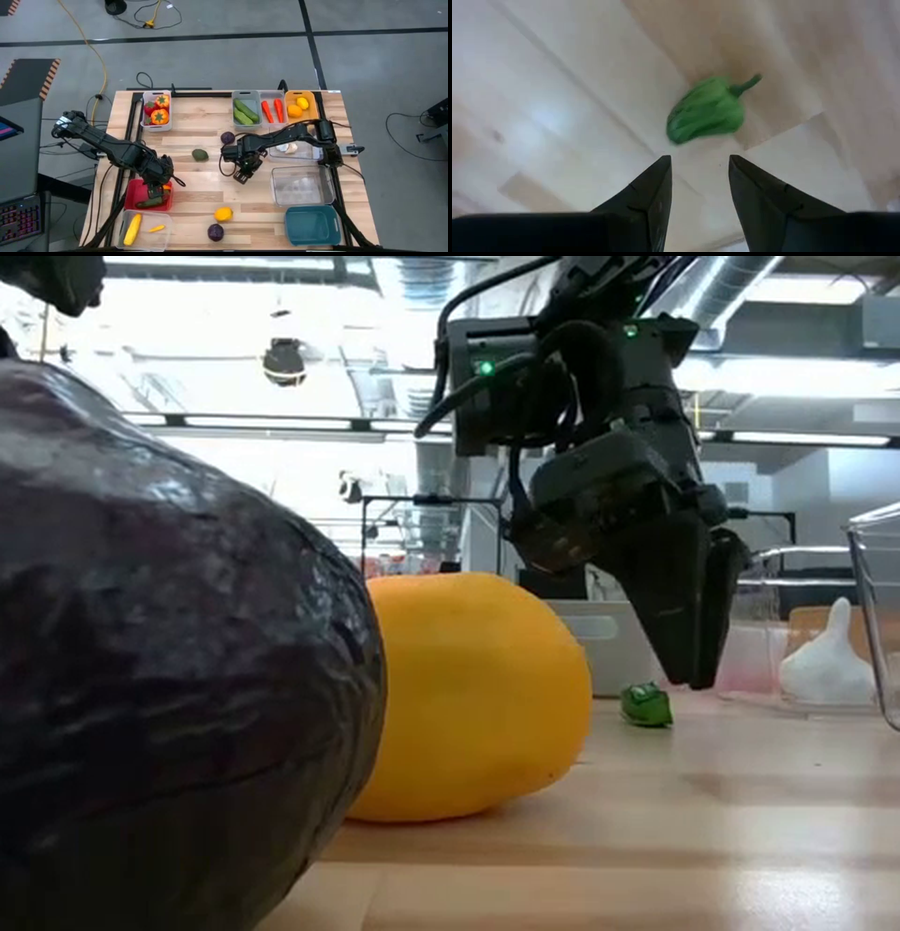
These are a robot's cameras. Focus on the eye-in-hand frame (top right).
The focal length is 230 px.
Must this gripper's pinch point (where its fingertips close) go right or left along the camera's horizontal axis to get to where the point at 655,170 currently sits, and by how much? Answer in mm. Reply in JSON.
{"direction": "left", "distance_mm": 20}

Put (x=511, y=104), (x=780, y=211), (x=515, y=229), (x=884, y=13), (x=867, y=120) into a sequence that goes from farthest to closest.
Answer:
(x=511, y=104)
(x=867, y=120)
(x=884, y=13)
(x=780, y=211)
(x=515, y=229)

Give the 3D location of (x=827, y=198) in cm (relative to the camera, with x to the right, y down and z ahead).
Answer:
(9.2, 4.4, 14.1)

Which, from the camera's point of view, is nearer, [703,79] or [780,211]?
[780,211]

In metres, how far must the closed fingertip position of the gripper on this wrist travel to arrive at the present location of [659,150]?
0.036

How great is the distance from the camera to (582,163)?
151mm

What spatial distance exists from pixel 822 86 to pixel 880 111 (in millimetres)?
32

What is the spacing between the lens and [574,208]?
181 mm

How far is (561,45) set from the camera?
4.22 inches

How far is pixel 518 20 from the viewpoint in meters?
0.103

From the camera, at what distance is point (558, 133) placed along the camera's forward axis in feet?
0.455

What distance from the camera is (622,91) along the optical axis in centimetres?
11.7

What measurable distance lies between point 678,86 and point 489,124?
0.125 m

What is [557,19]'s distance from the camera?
0.332 ft

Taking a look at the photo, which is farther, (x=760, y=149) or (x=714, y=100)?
(x=760, y=149)

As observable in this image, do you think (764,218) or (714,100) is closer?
(764,218)

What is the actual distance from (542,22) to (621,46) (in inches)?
1.45

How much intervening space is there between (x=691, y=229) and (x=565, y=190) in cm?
10.1

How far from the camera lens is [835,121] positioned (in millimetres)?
111

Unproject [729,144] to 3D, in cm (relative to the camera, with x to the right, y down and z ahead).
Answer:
(2.7, 1.0, 12.7)

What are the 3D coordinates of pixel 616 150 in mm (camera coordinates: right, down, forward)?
(-40, 15, 141)

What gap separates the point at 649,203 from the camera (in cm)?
6.3

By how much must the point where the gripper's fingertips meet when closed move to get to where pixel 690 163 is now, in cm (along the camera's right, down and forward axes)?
(-0.4, 0.4, 3.0)

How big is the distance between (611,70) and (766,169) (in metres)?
0.102

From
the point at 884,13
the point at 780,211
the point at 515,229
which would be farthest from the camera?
the point at 884,13

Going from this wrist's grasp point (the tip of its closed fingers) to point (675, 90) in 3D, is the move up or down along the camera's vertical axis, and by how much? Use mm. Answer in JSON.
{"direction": "up", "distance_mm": 37}

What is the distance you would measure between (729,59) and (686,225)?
0.130m
